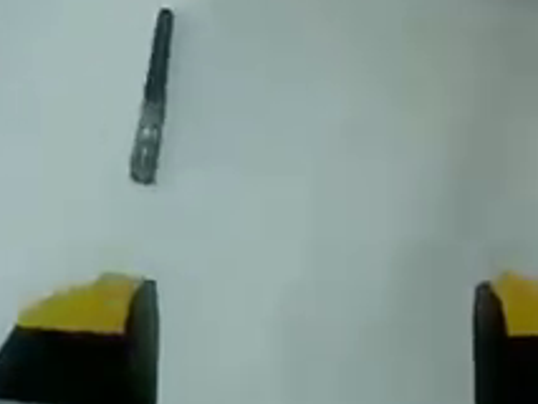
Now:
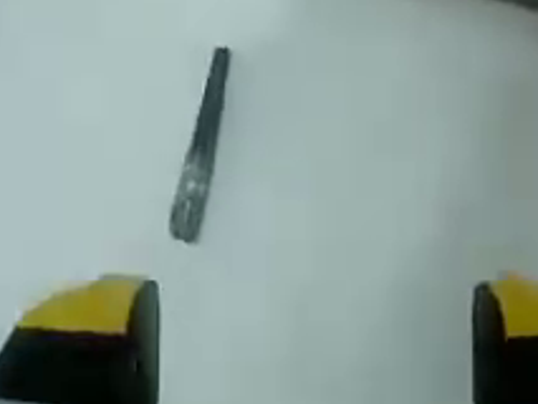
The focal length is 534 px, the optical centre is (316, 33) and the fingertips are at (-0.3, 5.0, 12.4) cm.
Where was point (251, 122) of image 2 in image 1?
[192, 72]
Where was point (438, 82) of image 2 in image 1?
[344, 22]
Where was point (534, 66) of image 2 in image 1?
[429, 1]
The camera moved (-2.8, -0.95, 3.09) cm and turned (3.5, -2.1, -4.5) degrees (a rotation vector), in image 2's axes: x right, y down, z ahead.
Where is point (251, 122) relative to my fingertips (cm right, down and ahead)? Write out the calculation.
In image 1: (192, 72)
Lens distortion: small
Corrected for the turn = (192, 72) rotated by (-3.5, 2.1, 4.5) degrees = (208, 95)
Shift in x = 208 - 251 = -43 px
Pixels from centre = 208 - 316 = -108 px
Depth = (focal length * move right - pixels from centre * move ahead) / shift = (534 * (-2.8) - (-108) * 3.09) / (-43) = (-1495.2 - (-333.72)) / (-43) = -1161.48 / (-43) = 27.0 cm
Right of the camera = (x - centre x) * depth / focal length = (251 - 316) * 27.0 / 534 = -3.3 cm
Down from the camera = (y - centre y) * depth / focal length = (122 - 33) * 27.0 / 534 = 4.5 cm
Offset = (right, down, depth) - fingertips = (-3.3, 4.5, 27.0) - (-0.3, 5.0, 12.4) = (-3.0, -0.5, 14.6) cm
If I closed now, would that point be between the fingertips? no
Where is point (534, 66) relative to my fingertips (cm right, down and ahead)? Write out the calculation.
In image 1: (429, 1)
Lens distortion: too large to triangulate
Depth ≈ 21.6 cm
Right of the camera ≈ 9.4 cm
Down from the camera ≈ 1.4 cm
Offset = (right, down, depth) - fingertips = (9.4, 1.4, 21.6) - (-0.3, 5.0, 12.4) = (9.7, -3.6, 9.2) cm
If I closed now, would that point be between the fingertips? no
